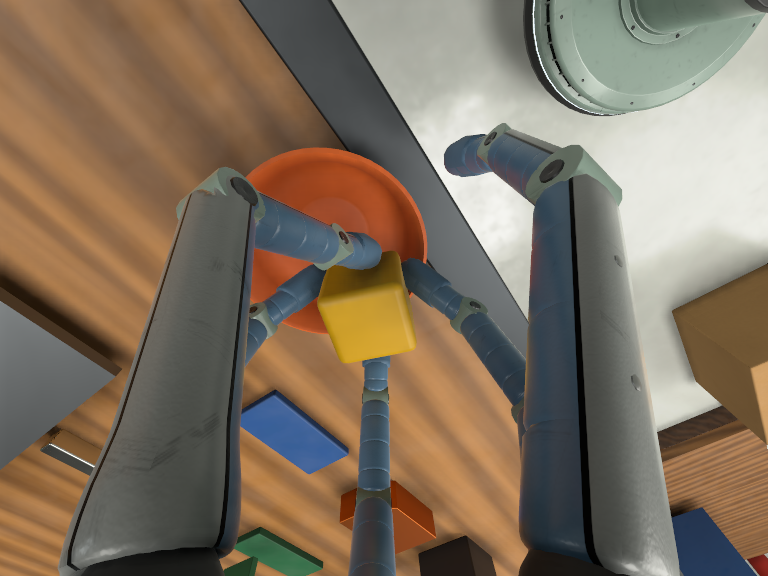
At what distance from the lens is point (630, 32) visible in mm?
662

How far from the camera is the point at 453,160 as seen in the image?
0.464 feet

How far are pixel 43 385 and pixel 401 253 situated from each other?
10.48 inches

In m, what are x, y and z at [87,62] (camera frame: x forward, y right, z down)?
(0.178, -0.151, -0.115)

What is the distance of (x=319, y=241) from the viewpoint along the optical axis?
4.27 inches

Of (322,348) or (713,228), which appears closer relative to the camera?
(322,348)

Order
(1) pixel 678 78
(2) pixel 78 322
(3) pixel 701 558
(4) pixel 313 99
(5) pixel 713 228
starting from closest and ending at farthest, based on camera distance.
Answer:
(4) pixel 313 99, (2) pixel 78 322, (1) pixel 678 78, (5) pixel 713 228, (3) pixel 701 558

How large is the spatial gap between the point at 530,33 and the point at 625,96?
0.235 metres

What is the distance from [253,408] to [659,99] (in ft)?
3.108

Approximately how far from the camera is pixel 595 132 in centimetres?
100.7

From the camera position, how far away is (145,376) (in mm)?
45

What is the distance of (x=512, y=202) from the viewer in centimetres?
109.8

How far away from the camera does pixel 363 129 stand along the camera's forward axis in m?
0.188

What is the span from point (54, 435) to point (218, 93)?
322 mm

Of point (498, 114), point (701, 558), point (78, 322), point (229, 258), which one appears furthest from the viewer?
point (701, 558)

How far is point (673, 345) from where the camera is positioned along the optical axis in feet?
4.659

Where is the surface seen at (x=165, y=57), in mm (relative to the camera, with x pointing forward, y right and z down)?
(179, -111, -117)

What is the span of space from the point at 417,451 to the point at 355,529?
233 mm

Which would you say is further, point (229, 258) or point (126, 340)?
point (126, 340)

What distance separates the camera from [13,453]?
0.259m

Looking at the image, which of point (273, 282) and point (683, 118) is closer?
point (273, 282)

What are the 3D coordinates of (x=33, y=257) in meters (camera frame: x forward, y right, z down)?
(0.228, -0.228, -0.020)

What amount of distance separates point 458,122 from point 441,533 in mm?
948
